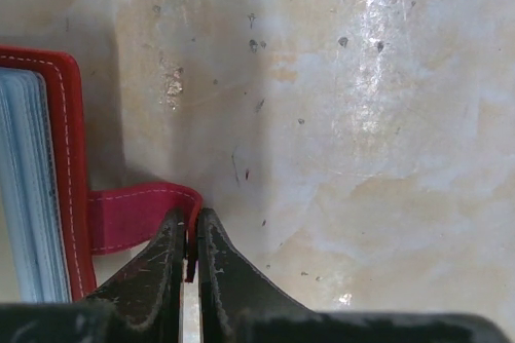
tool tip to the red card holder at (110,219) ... 1.1 in
